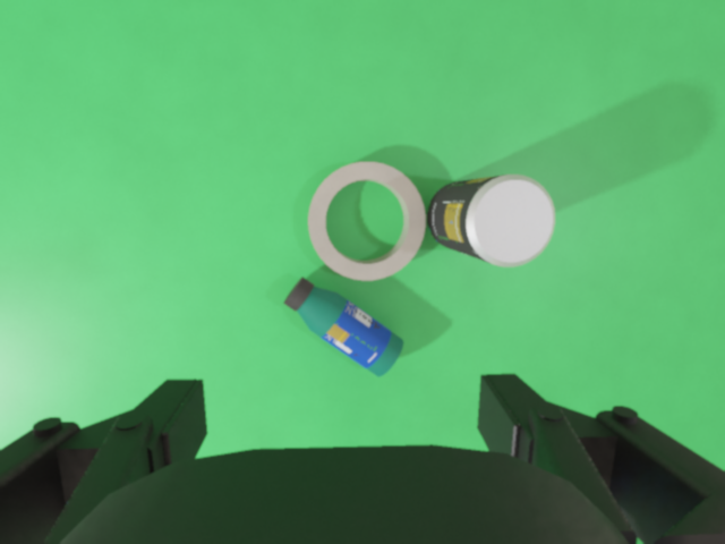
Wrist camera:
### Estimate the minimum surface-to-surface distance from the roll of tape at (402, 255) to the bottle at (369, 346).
1.7 centimeters

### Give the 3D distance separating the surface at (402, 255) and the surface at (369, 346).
8.8 centimeters

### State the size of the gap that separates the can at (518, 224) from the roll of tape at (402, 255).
0.6 centimeters

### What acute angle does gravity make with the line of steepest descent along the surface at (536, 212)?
90°

